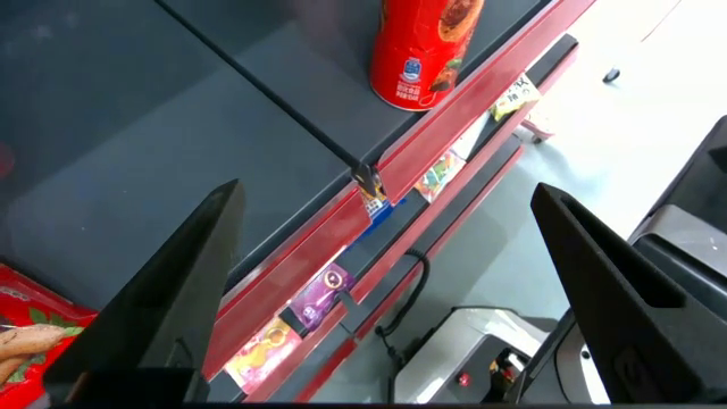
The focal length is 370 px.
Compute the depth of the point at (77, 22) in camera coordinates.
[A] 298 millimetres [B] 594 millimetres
A
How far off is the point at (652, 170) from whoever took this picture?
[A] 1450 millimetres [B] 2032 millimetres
A
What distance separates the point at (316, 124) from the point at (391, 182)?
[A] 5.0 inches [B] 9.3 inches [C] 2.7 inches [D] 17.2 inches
C
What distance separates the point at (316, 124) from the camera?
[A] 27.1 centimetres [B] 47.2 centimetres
A
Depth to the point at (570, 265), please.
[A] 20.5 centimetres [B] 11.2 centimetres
B
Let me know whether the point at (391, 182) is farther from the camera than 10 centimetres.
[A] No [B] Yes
B
